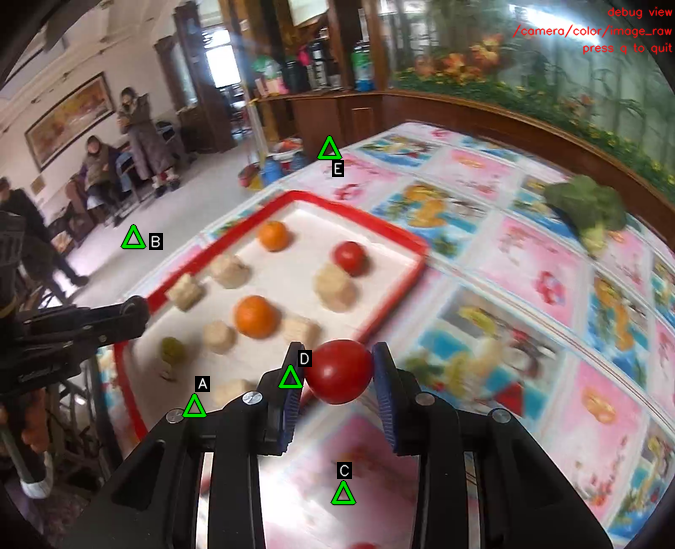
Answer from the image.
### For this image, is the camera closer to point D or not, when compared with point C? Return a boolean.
True

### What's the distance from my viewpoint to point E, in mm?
Looks like 1451mm.

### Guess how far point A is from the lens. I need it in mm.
Looks like 178mm.

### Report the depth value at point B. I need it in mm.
Roughly 2044mm.

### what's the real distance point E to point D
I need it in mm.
Close to 1611mm.

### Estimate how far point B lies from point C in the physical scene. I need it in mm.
Around 2883mm.

